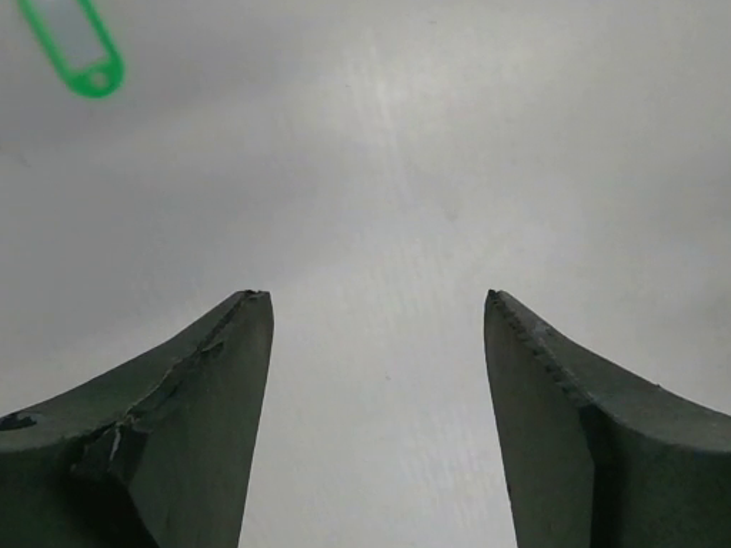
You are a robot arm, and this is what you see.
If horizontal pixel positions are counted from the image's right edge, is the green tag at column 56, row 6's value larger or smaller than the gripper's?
larger

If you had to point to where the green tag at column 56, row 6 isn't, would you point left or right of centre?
right

